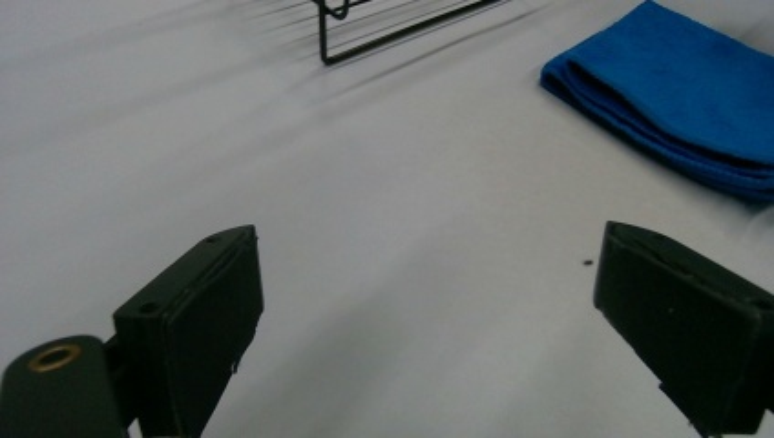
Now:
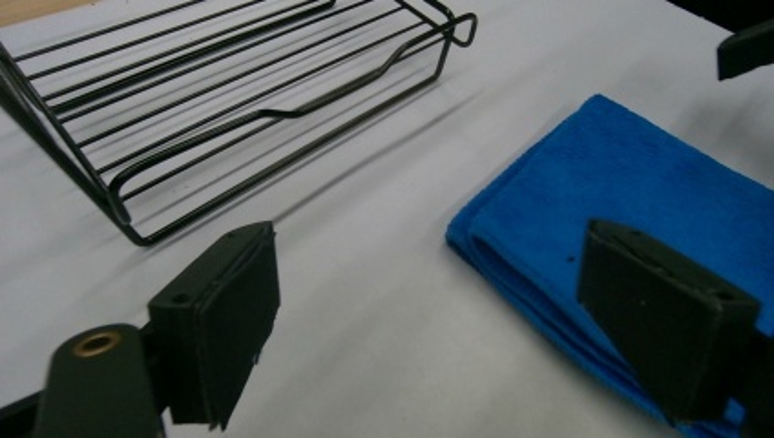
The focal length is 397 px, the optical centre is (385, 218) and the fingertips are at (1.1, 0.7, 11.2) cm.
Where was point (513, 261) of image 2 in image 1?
[597, 80]
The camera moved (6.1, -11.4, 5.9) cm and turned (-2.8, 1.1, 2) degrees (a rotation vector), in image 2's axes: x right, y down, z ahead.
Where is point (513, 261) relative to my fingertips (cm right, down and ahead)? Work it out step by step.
In image 1: (597, 80)
Lens distortion: small
With the camera's turn undone = (597, 80) rotated by (2.8, -1.1, -2) degrees = (586, 52)
Disparity in y = 52 − 261 = -209 px
Pixels from centre = 52 − 218 = -166 px
Depth = (focal length × move down − pixels from centre × move ahead) / disparity = (397 × (-11.4) − (-166) × 5.9) / (-209) = (-4525.8 − (-979.4)) / (-209) = -3546.4 / (-209) = 17.0 cm
Right of the camera = (x − centre x) × depth / focal length = (513 − 385) × 17.0 / 397 = 5.5 cm
Down from the camera = (y − centre y) × depth / focal length = (261 − 218) × 17.0 / 397 = 1.8 cm
Offset = (right, down, depth) − fingertips = (5.5, 1.8, 17.0) − (1.1, 0.7, 11.2) = (4.4, 1.1, 5.8) cm
Would the fingertips close on that exact spot? no
